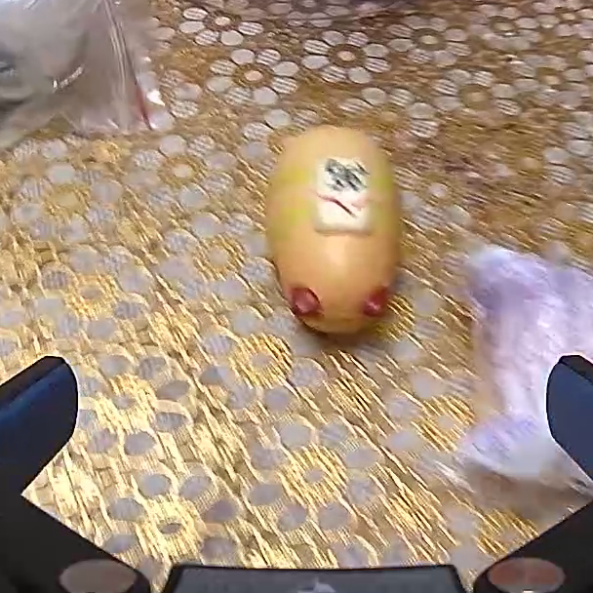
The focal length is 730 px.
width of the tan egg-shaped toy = 4.5 cm
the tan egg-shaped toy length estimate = 7.4 cm
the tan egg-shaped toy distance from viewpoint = 23.8 cm
